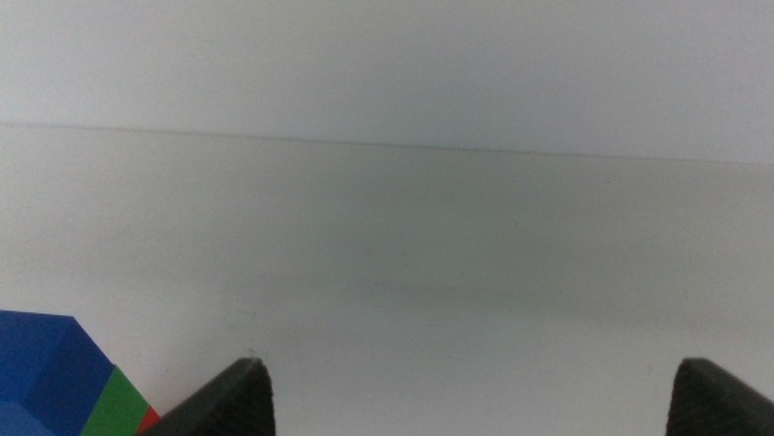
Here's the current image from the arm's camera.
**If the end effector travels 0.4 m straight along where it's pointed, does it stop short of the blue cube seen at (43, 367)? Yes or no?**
no

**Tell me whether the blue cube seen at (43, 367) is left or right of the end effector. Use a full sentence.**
Aligning the TCP with the blue cube seen at (43, 367) requires a shift to the left.

